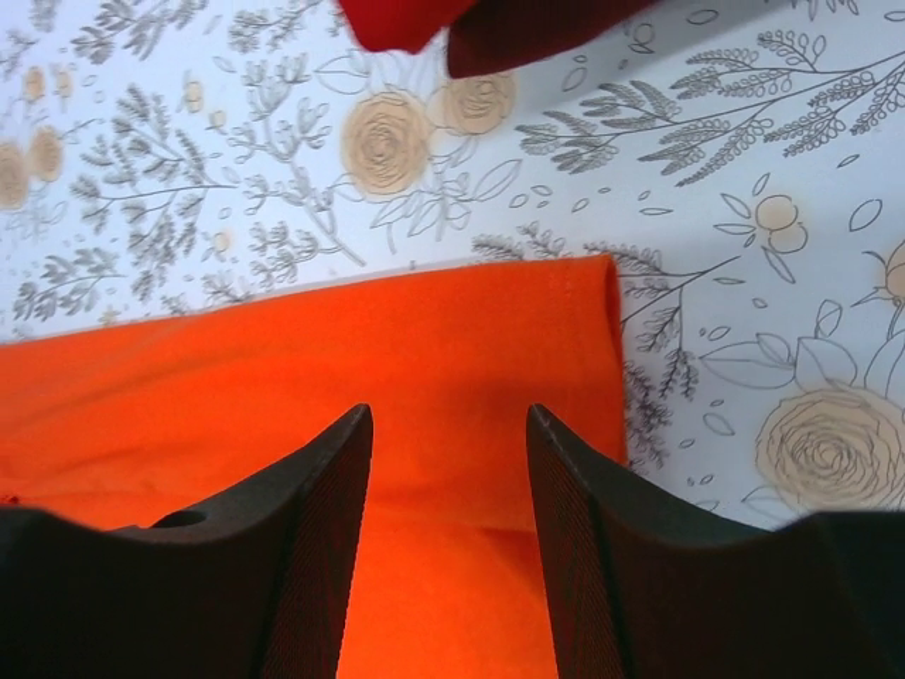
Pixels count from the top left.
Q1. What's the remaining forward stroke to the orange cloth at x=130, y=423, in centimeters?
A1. Around 7.2 cm

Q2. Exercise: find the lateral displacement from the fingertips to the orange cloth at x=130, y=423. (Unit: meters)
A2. Left: 0.168 m

